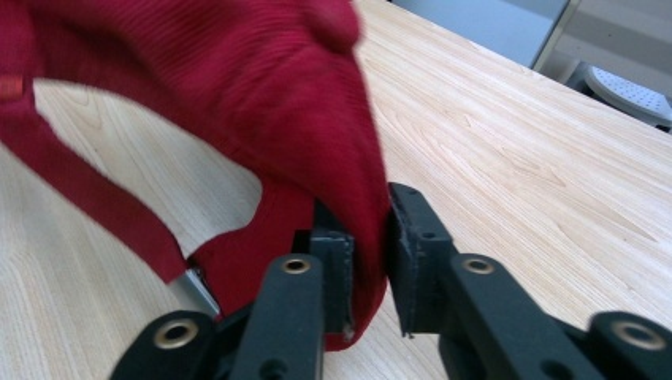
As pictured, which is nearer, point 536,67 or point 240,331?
point 240,331

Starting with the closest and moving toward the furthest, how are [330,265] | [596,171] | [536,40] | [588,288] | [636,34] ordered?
1. [330,265]
2. [588,288]
3. [596,171]
4. [636,34]
5. [536,40]

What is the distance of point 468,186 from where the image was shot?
0.281 metres

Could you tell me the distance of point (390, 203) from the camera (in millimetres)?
99

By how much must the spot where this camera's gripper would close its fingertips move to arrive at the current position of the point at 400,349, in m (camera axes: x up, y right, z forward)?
(-0.080, 0.026, 0.074)

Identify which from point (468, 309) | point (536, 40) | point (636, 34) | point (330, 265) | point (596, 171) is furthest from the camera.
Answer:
point (536, 40)

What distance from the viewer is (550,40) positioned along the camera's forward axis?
119.0 centimetres

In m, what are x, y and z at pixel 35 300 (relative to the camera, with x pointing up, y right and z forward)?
(-0.059, -0.160, 0.183)

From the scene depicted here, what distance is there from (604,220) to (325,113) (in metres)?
0.283

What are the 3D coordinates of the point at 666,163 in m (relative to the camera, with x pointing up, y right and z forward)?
(0.025, 0.320, 0.331)

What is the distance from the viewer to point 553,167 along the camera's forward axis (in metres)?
0.310

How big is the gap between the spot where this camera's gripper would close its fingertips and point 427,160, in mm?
200

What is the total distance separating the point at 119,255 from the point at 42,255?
43 mm

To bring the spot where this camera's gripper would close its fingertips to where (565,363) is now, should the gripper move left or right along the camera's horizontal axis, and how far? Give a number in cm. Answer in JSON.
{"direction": "right", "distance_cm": 2.2}

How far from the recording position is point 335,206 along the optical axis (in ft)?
0.297

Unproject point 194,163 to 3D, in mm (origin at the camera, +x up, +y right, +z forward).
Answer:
(20, -109, 265)

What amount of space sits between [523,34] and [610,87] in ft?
1.893

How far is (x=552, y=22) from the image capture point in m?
1.159

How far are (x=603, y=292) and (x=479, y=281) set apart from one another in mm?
224

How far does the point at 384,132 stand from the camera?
31.9cm

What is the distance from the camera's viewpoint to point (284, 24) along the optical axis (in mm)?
90

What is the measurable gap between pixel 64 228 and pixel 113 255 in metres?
0.041

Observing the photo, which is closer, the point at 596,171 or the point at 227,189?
the point at 227,189

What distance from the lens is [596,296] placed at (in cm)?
22.1

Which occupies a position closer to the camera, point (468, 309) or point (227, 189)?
point (468, 309)

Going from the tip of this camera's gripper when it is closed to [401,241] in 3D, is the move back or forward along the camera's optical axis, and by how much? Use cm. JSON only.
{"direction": "back", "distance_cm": 2.7}

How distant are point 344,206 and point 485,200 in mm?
217
